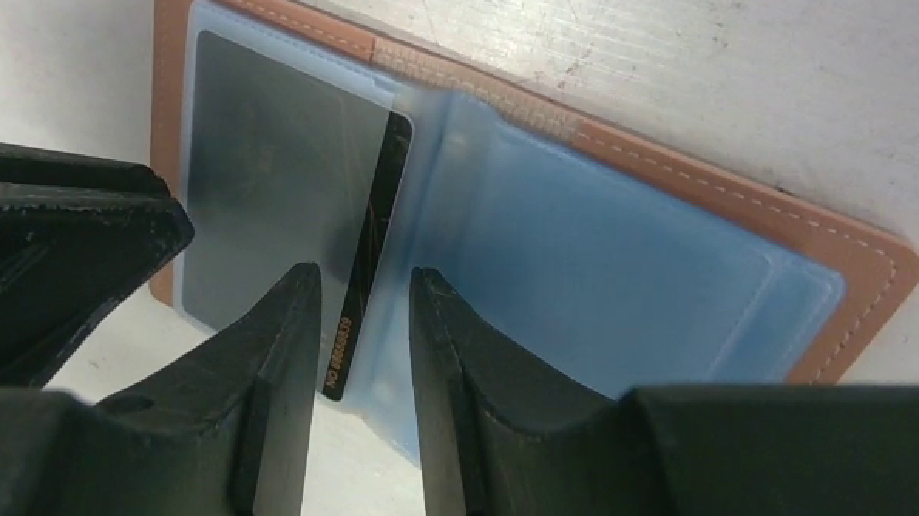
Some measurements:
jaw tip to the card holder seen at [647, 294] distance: 59 millimeters
